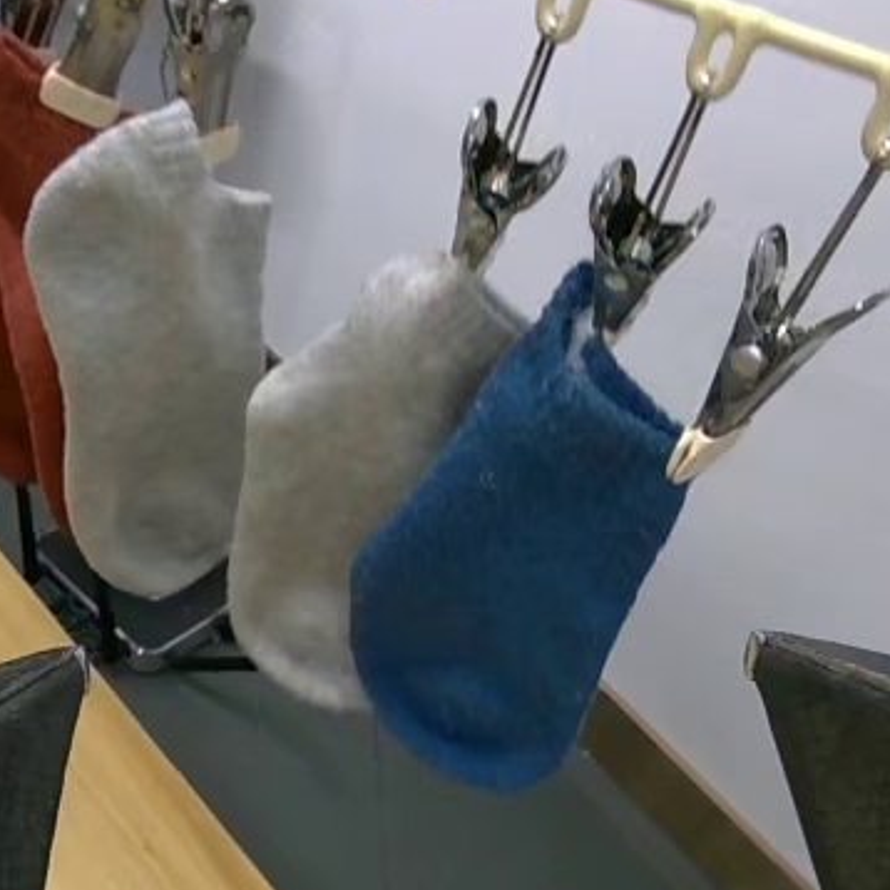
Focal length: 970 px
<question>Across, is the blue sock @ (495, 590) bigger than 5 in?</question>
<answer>No.</answer>
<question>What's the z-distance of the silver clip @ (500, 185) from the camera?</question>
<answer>10.5 in.</answer>
